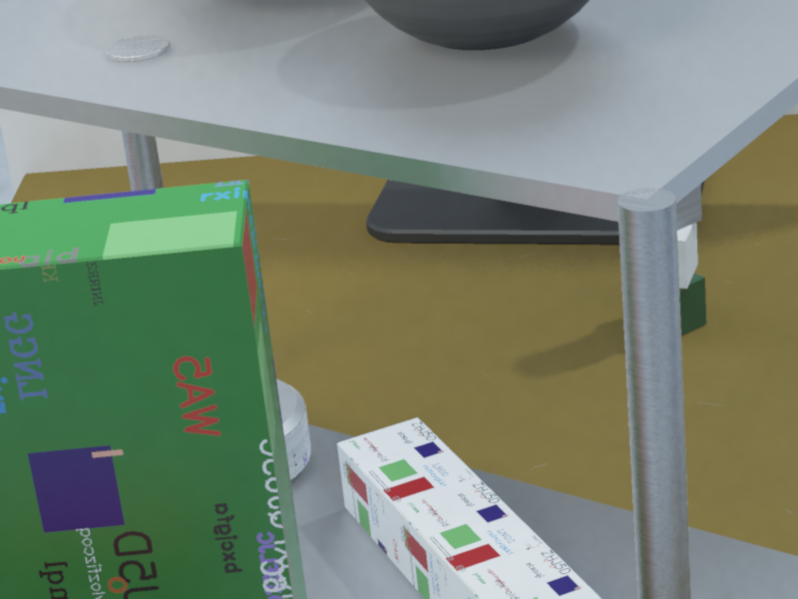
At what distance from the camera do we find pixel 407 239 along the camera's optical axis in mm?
1338

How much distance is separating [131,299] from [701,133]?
19.2 centimetres

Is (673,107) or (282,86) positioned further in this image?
(282,86)

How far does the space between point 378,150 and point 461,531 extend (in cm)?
31.0

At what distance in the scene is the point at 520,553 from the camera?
91.6 cm

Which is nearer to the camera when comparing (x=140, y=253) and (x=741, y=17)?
(x=140, y=253)

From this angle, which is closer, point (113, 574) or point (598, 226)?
point (113, 574)

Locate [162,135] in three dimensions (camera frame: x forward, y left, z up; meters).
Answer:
(0.726, 0.085, 0.059)

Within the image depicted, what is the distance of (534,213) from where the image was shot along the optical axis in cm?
134.2

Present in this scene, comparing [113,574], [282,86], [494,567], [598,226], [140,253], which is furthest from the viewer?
[598,226]

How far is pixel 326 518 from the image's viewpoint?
3.384ft

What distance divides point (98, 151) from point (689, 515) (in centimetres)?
65.2

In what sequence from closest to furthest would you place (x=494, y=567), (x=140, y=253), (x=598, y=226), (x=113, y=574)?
(x=140, y=253), (x=113, y=574), (x=494, y=567), (x=598, y=226)

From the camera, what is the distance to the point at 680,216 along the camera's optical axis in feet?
3.822

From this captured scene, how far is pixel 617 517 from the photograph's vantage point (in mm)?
1007

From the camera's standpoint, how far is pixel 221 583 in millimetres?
680

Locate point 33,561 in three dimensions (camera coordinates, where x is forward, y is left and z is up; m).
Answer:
(0.674, 0.122, -0.087)

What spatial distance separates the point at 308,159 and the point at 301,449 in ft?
1.303

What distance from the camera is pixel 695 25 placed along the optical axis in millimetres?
752

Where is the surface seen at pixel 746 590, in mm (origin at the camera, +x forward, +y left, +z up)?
(941, -162, -135)

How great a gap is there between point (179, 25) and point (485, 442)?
37.2 cm

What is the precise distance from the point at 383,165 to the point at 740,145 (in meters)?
0.118

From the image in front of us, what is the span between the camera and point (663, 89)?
697mm
